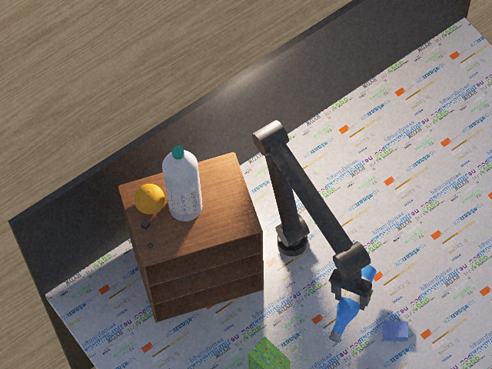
(1) Not the pixel distance, the real one: how far is pixel 209,306 from the bottle located at 349,306, in metres? Return JSON.
Solution: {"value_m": 0.42}
(2) How far is it from pixel 204,157 over to the box located at 395,330, in metres? Return JSON.
Solution: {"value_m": 0.73}
(3) need distance pixel 387,308 to pixel 155,285
(Unit: metres) Return JSON.
Solution: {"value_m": 0.66}
(4) What is the distance between pixel 348,268 and pixel 260,244, measured point to point, in metres? Return JSON.
Solution: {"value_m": 0.29}
(5) From the camera, how far is the bottle located at 349,306, in metres? Return JSON.
Solution: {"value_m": 3.68}
(6) I'd like the distance from the camera to the box located at 395,330. (Unit: metres) Return JSON.
Solution: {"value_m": 3.78}
